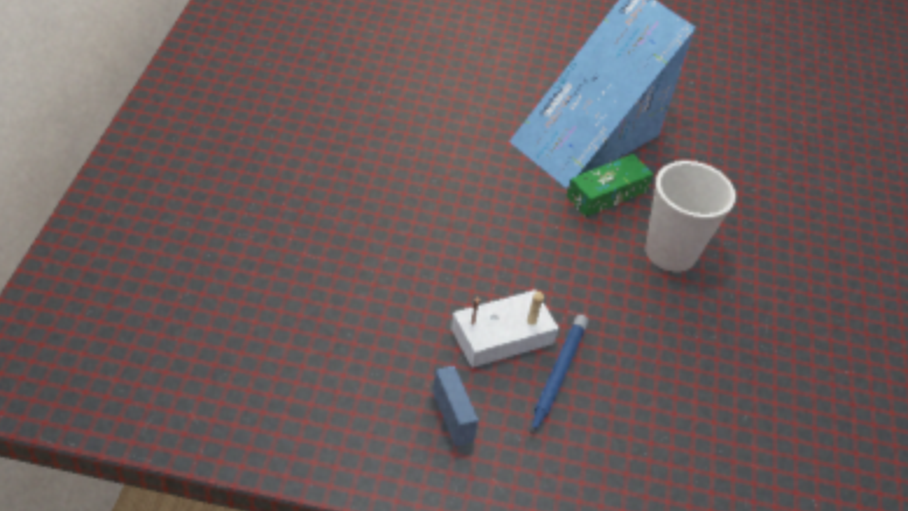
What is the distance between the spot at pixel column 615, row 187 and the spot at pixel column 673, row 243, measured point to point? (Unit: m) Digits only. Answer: 0.09
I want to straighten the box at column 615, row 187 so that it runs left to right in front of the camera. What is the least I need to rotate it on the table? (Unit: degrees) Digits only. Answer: 33
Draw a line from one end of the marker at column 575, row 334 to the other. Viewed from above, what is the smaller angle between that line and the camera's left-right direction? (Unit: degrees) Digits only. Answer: 67
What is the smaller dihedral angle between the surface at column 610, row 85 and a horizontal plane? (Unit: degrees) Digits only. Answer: 43
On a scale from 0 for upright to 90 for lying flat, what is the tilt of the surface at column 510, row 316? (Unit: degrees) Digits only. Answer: 89
